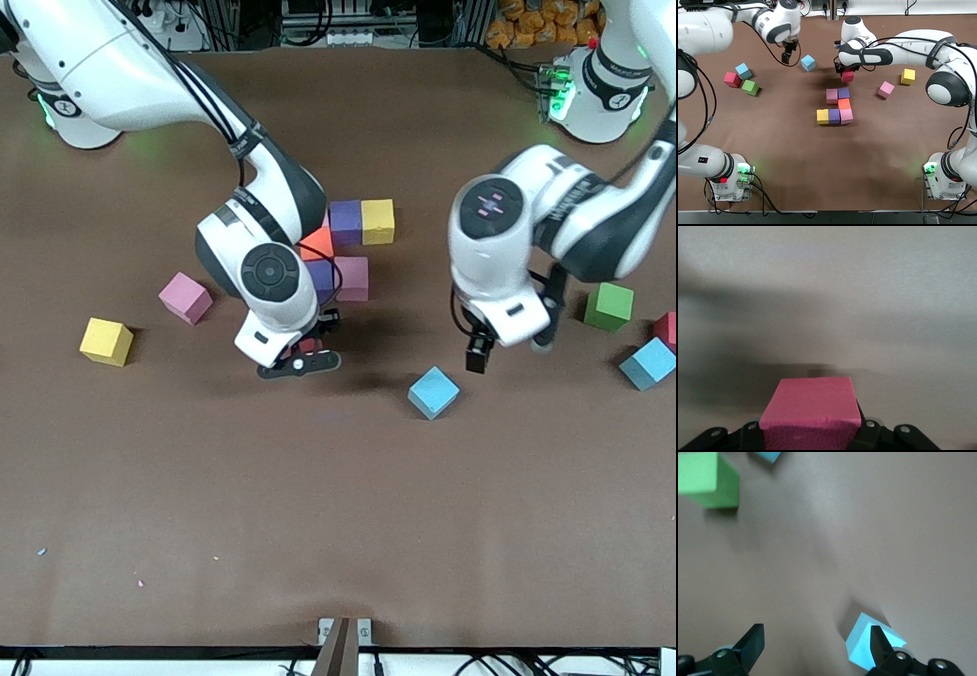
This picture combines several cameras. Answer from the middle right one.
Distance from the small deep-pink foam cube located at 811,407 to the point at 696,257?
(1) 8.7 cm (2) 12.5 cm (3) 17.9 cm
(3)
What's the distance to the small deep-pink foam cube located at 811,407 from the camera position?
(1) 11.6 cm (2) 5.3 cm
(1)
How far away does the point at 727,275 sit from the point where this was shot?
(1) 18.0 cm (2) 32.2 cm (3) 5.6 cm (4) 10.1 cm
(1)
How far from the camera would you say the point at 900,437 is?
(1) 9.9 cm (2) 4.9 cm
(1)
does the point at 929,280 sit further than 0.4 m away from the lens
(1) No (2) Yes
(1)
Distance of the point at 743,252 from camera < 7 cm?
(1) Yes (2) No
(2)
